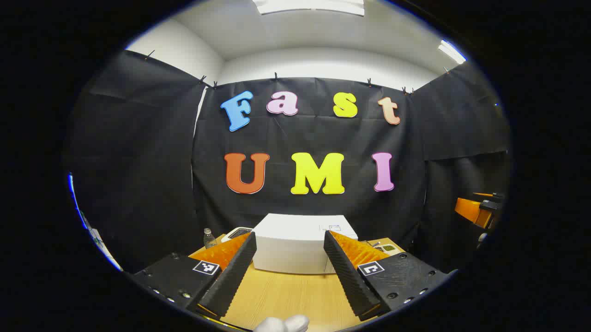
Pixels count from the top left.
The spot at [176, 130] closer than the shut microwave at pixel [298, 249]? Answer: No.
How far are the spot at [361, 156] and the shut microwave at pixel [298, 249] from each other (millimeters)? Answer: Estimated: 740 mm.
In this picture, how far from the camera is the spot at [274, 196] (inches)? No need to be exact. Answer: 35 in from the camera.
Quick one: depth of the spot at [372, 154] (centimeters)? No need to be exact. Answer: Depth: 87 cm.
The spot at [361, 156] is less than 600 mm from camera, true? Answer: No.
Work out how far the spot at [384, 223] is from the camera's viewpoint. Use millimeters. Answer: Looks like 807 mm.
